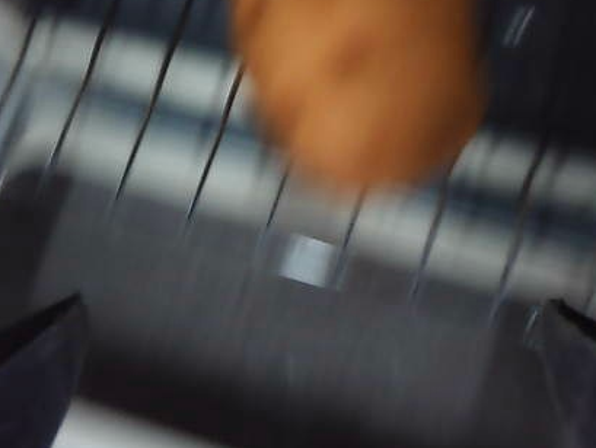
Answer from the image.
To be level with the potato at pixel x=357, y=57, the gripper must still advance 3 cm.
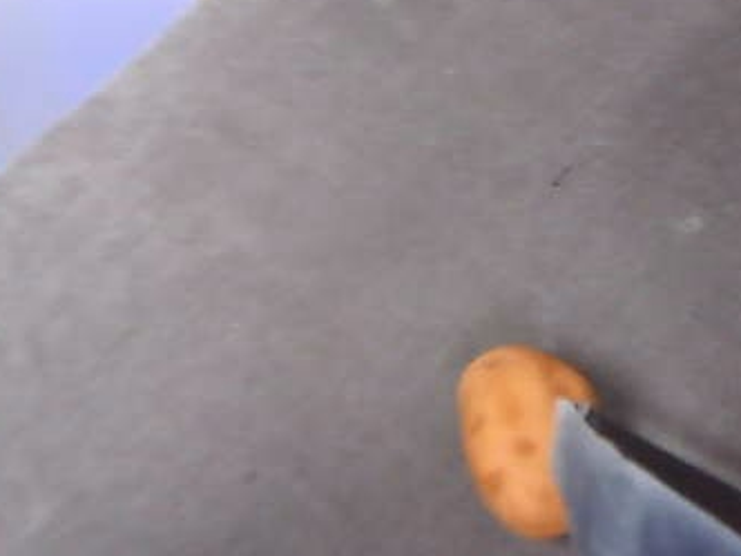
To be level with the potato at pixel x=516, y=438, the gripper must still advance 26 cm.
